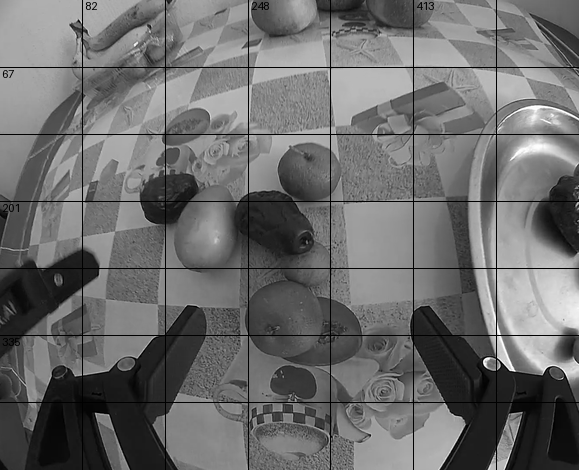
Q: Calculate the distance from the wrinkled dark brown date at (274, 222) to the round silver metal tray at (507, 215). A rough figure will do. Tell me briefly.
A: Somewhere around 6 inches.
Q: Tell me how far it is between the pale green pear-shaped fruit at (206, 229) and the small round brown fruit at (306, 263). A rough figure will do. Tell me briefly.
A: Estimated: 2 inches.
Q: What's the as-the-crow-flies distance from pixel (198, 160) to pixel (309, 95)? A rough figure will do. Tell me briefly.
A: About 4 inches, straight-line.
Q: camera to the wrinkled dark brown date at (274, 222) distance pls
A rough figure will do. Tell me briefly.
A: About 5 inches from the camera.
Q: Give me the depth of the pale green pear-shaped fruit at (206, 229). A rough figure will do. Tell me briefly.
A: 5 inches from the camera.
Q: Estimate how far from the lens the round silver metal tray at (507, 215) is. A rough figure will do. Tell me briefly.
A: Somewhere near 5 inches.
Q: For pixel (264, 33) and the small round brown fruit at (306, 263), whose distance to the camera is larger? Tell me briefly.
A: Pixel (264, 33) is more distant.
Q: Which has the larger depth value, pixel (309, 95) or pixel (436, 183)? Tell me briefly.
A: It's pixel (309, 95).
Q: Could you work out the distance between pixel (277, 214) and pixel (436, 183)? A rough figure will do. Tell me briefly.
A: Somewhere around 4 inches.
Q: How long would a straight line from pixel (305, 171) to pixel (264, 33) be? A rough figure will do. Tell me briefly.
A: Approximately 9 inches.
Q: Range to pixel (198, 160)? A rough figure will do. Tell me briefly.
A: I'd estimate 8 inches.
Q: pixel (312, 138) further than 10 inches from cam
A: no
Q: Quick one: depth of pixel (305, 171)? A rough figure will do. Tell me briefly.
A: It's about 6 inches away.
